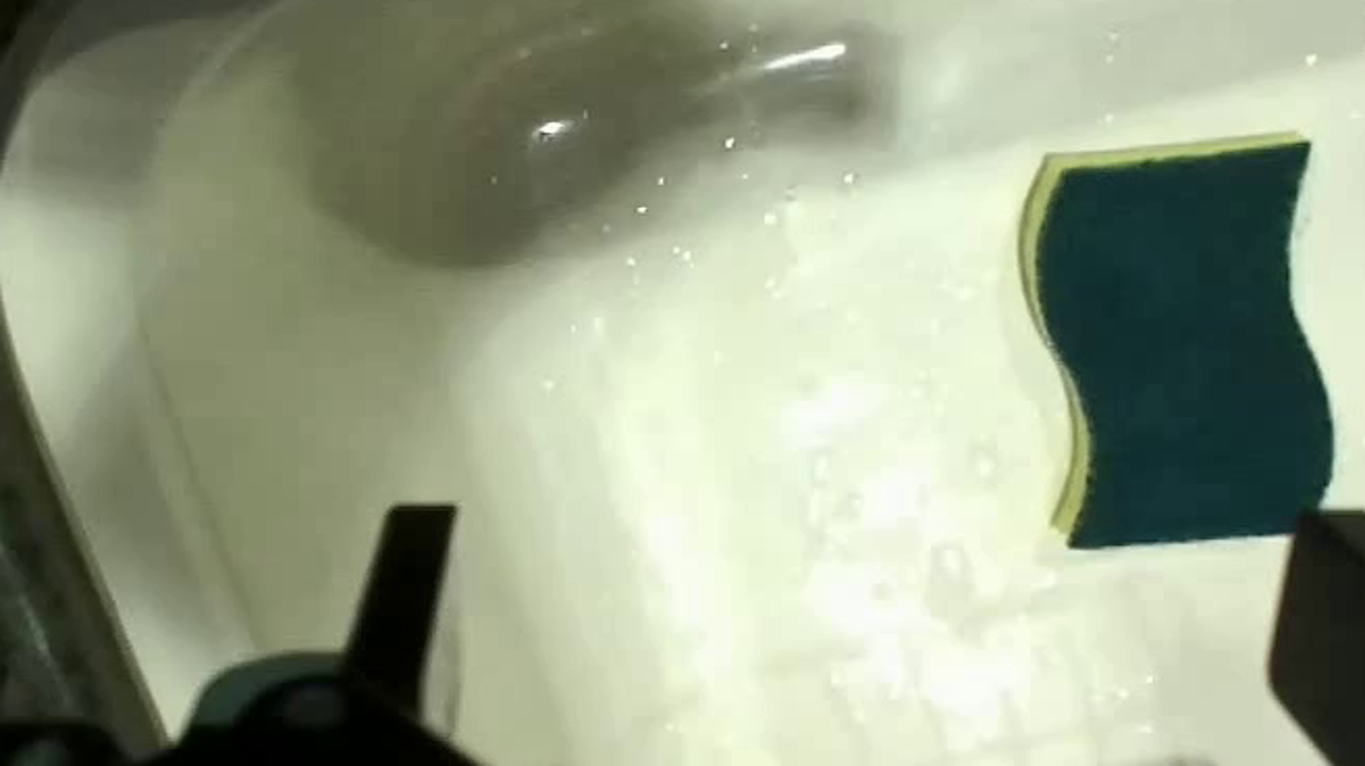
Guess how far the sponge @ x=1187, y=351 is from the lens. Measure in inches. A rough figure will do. 18 in
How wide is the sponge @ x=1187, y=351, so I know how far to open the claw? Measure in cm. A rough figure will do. 7 cm
